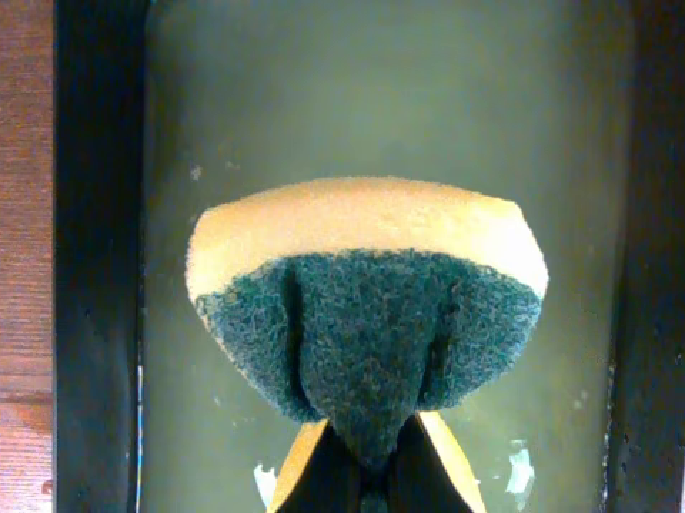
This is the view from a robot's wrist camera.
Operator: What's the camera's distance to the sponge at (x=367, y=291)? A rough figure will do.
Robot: around 0.07 meters
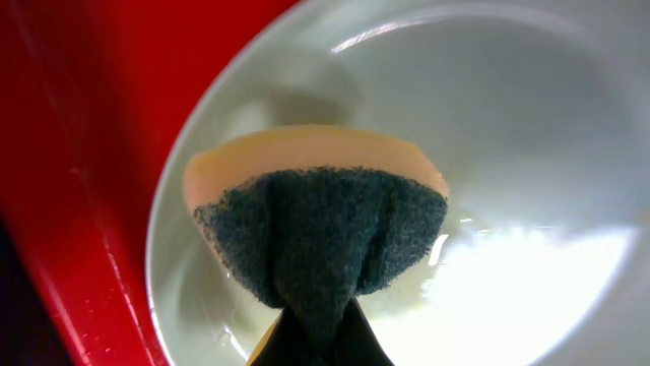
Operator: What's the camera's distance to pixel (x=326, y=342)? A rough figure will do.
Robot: around 0.07 meters
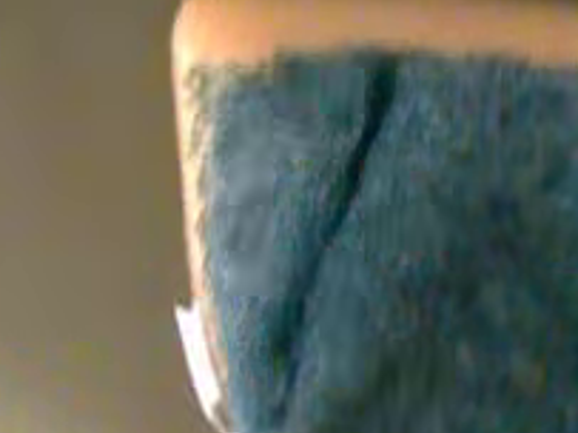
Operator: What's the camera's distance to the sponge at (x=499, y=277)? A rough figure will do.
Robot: around 0.08 meters
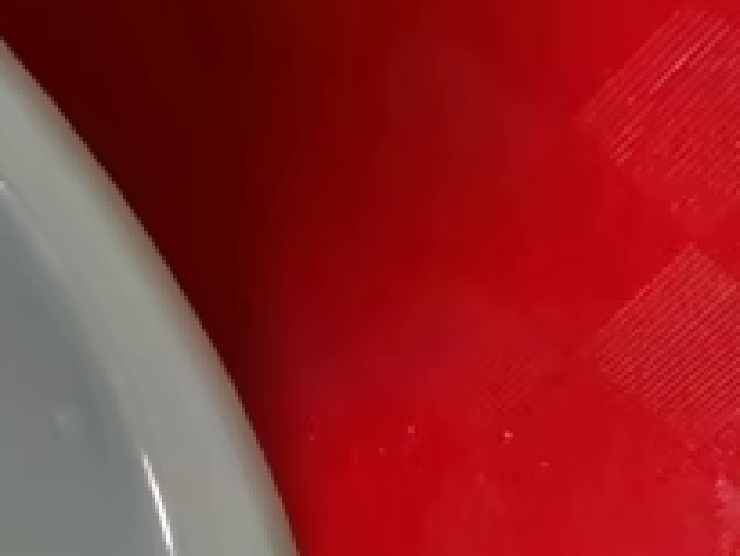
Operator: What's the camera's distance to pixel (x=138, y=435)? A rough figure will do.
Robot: around 0.09 meters
